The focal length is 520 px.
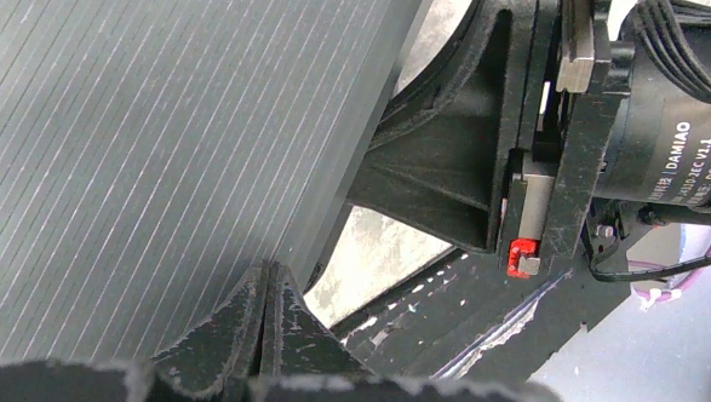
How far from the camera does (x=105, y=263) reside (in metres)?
0.121

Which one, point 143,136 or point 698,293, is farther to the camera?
point 698,293

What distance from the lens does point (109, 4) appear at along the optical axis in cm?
11.9

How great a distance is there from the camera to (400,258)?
1.030ft

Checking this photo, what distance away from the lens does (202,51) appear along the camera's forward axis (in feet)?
0.440

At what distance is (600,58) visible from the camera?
11.7 cm

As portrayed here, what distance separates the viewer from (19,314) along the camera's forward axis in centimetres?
11.0

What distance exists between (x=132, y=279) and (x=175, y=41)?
6.1 cm

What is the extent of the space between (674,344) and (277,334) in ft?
1.784

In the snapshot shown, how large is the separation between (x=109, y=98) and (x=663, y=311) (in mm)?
525

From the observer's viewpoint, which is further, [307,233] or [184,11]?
[307,233]

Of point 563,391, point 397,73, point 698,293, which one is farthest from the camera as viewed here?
point 698,293

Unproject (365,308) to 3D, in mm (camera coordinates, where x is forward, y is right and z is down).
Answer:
(303, 5, 62)

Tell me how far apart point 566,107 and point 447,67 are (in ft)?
0.133

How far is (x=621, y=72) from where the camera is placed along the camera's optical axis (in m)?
0.123

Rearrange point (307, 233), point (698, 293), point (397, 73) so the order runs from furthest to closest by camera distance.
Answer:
1. point (698, 293)
2. point (397, 73)
3. point (307, 233)

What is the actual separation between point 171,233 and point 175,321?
0.024 m

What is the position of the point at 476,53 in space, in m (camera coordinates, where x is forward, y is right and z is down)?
(0.146, 0.032, -0.040)

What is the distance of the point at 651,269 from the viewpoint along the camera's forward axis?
48.2 centimetres

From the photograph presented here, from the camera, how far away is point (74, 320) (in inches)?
4.63

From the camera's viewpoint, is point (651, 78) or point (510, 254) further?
point (510, 254)

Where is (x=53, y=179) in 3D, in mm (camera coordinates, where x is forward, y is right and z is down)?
(114, -70, -5)

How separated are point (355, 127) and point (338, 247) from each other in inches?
5.03
